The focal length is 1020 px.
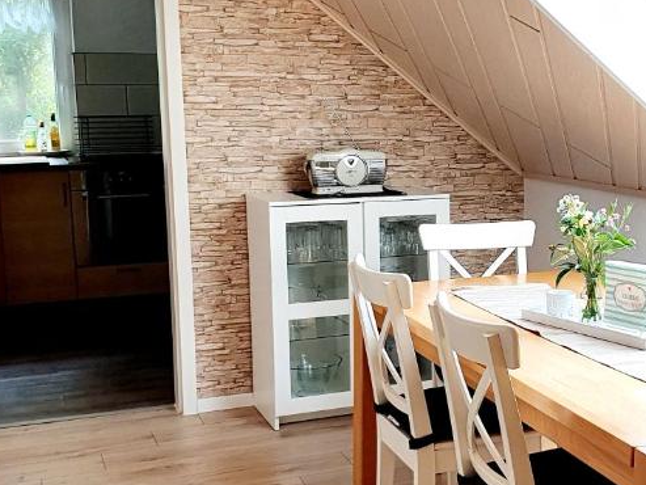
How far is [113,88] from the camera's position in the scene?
23.0 feet

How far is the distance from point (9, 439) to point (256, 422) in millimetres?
961

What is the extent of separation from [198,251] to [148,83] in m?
2.98

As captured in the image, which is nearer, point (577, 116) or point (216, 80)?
point (577, 116)

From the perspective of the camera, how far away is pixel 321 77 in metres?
4.45

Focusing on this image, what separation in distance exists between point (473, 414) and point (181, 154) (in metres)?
2.39

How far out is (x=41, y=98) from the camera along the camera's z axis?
7109 millimetres

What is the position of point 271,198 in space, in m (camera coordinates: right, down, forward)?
(-0.20, -0.17, 4.17)

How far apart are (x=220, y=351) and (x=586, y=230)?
2303 millimetres

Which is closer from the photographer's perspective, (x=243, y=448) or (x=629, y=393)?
(x=629, y=393)

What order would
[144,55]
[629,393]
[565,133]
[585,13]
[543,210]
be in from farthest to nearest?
[144,55] > [543,210] > [565,133] > [585,13] > [629,393]

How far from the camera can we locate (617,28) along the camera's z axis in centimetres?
316

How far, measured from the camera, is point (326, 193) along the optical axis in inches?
165

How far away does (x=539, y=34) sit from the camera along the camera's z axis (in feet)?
10.6

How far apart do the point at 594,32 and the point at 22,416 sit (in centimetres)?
287

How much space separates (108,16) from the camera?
23.1 feet

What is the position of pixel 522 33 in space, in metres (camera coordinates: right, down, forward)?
(0.65, -0.68, 3.29)

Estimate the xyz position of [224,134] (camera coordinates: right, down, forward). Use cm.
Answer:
(-40, -45, 434)

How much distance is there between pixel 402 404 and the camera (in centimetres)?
280

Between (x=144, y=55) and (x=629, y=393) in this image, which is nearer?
(x=629, y=393)

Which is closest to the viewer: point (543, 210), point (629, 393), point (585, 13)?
point (629, 393)

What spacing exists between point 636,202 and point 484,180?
1.01 meters

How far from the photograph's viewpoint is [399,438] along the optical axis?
2814 mm
